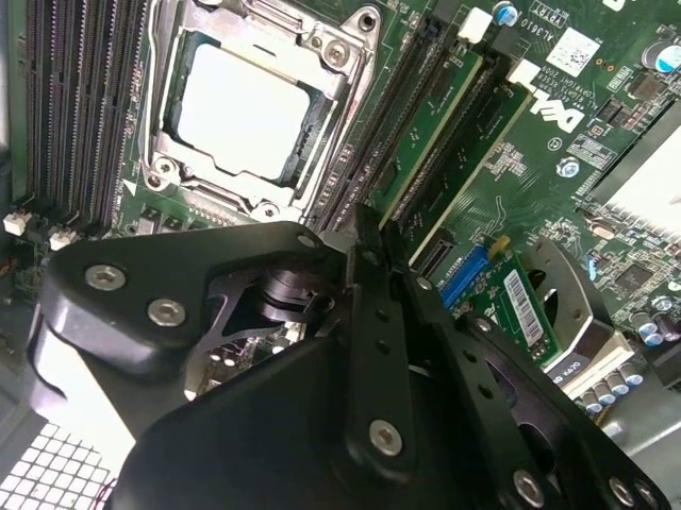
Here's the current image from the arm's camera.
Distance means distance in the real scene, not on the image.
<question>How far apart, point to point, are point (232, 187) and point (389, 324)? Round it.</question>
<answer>11 cm</answer>
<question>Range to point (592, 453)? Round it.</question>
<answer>9 cm</answer>
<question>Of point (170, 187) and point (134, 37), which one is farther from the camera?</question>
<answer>point (170, 187)</answer>
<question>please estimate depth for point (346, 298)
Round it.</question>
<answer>11 cm</answer>
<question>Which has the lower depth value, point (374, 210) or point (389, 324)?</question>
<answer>point (389, 324)</answer>
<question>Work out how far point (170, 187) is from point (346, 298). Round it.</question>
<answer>12 cm</answer>
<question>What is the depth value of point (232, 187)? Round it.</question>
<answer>18 cm</answer>
